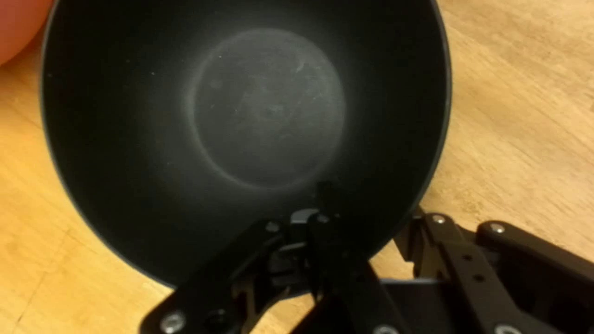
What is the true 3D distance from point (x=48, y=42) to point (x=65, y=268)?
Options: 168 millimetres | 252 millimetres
168 millimetres

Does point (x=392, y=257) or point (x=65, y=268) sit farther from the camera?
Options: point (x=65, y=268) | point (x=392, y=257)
point (x=65, y=268)

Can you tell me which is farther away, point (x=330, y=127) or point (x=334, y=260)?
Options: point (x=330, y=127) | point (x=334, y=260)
point (x=330, y=127)

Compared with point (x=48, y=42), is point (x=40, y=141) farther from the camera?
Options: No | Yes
Yes

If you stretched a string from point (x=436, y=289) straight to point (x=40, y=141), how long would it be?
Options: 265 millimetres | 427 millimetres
265 millimetres

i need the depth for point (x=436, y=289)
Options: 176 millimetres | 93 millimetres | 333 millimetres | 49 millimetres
93 millimetres

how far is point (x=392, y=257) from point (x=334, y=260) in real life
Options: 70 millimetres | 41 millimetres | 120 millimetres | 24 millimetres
120 millimetres

